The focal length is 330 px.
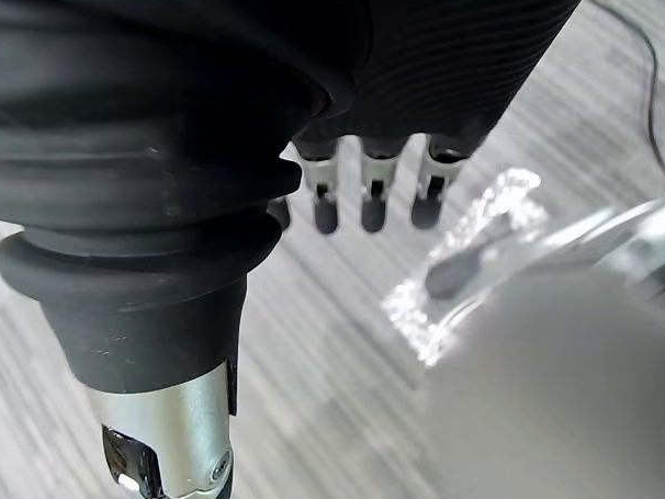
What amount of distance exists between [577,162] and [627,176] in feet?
0.215

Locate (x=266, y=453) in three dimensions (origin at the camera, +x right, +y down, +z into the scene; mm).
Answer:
(-125, 389, 617)

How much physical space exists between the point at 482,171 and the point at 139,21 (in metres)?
0.575

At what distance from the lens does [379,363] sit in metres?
0.559

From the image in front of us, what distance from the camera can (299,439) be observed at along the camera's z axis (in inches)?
23.54

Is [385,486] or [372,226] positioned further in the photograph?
[385,486]

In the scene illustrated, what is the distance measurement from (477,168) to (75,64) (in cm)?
58.0

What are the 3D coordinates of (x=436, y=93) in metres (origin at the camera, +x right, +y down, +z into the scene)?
(0.021, -0.031, 0.069)

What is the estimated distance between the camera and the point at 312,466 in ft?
1.930

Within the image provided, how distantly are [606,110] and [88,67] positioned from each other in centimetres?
65.9

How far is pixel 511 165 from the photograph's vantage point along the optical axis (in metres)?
0.528

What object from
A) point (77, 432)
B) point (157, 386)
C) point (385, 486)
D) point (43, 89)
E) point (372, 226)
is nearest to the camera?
point (43, 89)

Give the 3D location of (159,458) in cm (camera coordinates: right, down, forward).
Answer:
(-3.4, 4.1, 6.4)

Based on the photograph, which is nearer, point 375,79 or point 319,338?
point 375,79

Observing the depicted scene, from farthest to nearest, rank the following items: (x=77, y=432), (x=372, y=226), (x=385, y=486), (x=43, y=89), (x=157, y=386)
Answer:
(x=77, y=432) → (x=385, y=486) → (x=372, y=226) → (x=157, y=386) → (x=43, y=89)

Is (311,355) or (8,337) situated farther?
(8,337)

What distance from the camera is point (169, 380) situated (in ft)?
0.194

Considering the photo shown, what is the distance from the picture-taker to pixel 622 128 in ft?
1.612

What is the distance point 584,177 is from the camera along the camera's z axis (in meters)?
0.499

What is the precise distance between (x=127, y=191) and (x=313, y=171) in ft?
0.264

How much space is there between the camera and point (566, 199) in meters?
0.501

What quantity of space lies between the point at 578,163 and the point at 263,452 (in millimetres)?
724

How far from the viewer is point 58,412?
815mm
